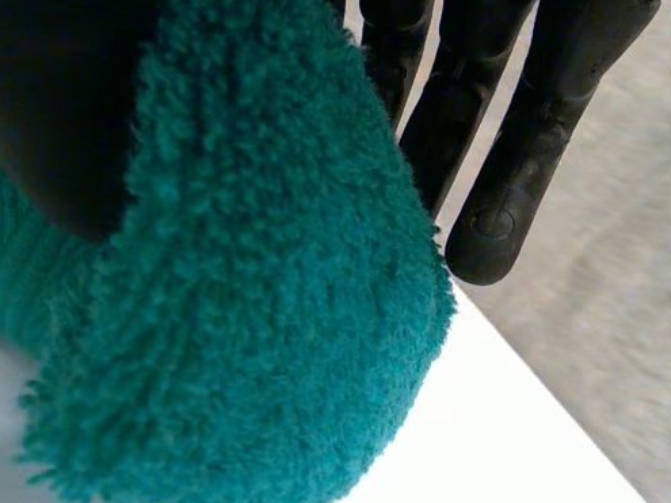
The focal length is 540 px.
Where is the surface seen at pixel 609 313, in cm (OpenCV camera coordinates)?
(28.0, 6.4, 55.2)

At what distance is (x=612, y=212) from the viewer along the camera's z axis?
565 mm

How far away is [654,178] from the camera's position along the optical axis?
1.806ft

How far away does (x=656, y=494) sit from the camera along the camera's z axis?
50.7 centimetres

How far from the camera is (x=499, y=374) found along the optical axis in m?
0.46

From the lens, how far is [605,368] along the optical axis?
546 mm

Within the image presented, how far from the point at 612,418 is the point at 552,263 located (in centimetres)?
16.8

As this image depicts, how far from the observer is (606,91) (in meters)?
0.59

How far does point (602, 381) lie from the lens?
21.46 inches

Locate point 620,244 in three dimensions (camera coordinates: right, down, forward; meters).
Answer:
(0.293, -0.007, 0.557)

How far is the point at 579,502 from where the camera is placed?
346 mm

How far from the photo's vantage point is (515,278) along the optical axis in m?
0.61

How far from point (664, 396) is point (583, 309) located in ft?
0.36

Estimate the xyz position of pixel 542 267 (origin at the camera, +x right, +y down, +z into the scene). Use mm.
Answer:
(227, 18, 593)
